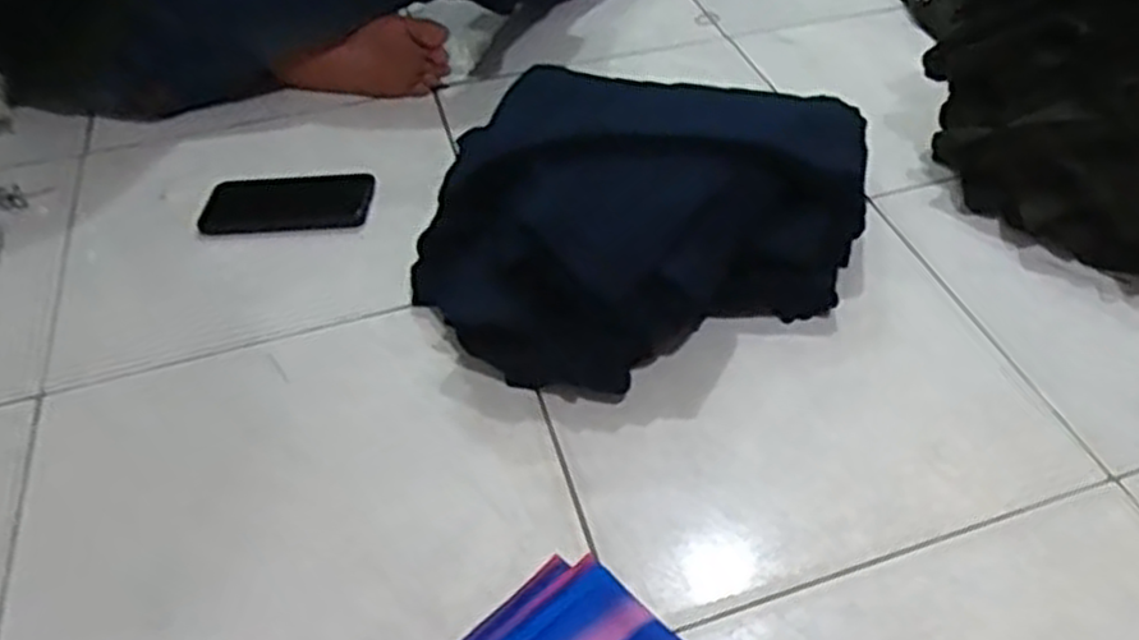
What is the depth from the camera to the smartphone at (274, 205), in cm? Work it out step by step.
Opposite edges: (202, 208), (373, 198)
Real size parallel to the image plane ~ 18.2 cm
Size in the image = sqrt((373 - 202)**2 + (208 - 198)**2) = 171 px
Focal length ~ 930 px
Depth = focal length * real size / size in the image = 930 * 18.2 / 171 = 99.0 cm
